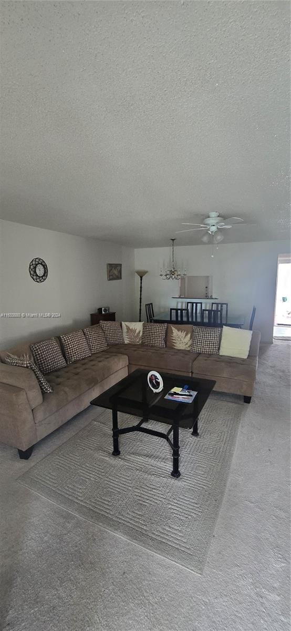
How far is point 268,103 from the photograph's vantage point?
45.3 inches

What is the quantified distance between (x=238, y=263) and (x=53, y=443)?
536 centimetres

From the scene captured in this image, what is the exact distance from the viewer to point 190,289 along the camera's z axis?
6930 millimetres

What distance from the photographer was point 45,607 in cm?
123

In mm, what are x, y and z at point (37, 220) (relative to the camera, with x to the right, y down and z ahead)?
(-1413, -1248, 3352)

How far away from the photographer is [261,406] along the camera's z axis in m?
3.06

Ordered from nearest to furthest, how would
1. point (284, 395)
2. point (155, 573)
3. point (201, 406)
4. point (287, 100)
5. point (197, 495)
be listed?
point (287, 100), point (155, 573), point (197, 495), point (201, 406), point (284, 395)

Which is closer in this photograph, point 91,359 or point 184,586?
point 184,586

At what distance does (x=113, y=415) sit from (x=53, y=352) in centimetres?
143

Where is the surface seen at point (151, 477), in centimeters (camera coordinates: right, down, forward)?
(5, 126, 199)

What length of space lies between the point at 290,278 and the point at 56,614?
997cm

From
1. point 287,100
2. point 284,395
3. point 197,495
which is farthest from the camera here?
point 284,395

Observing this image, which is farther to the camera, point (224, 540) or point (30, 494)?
point (30, 494)

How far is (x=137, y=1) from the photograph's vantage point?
0.72m

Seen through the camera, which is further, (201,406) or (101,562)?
(201,406)

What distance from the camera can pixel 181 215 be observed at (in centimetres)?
324

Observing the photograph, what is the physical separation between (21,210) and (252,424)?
11.3ft

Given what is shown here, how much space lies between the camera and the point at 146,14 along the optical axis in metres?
0.75

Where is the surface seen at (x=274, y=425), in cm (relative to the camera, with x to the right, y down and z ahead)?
(135, 115, 267)

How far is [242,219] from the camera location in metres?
3.47

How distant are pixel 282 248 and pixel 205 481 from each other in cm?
529

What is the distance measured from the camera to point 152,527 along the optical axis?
5.24 feet

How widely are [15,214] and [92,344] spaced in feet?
6.56
